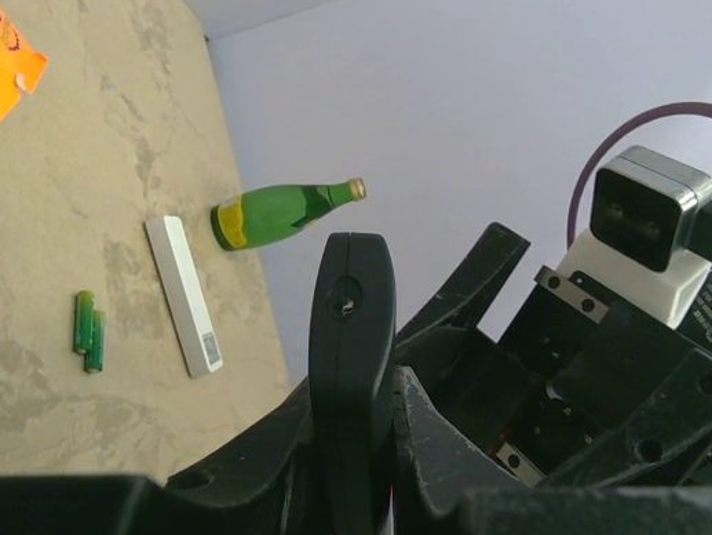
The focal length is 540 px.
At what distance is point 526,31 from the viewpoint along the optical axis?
0.830 m

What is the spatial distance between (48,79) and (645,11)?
81.8 centimetres

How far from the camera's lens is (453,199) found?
0.814 metres

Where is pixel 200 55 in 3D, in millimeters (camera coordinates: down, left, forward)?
(-306, 224, 803)

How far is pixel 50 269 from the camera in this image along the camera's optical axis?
0.358 meters

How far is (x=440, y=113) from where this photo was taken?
0.834m

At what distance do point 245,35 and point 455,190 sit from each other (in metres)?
0.430

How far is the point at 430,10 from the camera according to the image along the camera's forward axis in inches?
33.79

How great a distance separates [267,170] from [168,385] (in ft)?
1.566

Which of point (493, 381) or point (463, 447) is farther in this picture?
point (493, 381)

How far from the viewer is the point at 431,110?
83.7 cm

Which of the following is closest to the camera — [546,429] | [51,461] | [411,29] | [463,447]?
[463,447]

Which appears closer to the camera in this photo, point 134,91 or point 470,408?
point 470,408

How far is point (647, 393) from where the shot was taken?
203mm

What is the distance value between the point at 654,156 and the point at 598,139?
2.103 feet

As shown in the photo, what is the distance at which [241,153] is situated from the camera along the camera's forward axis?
874 mm

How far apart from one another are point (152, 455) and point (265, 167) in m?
0.547

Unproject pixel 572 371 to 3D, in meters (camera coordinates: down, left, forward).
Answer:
(0.045, -0.094, 0.224)

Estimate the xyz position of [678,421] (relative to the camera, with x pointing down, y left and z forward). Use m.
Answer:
(0.054, -0.114, 0.178)

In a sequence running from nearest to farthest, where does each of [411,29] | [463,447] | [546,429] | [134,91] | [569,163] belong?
[463,447] → [546,429] → [134,91] → [569,163] → [411,29]

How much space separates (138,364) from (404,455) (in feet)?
1.267

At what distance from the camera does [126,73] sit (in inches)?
21.53

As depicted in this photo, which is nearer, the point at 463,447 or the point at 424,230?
the point at 463,447
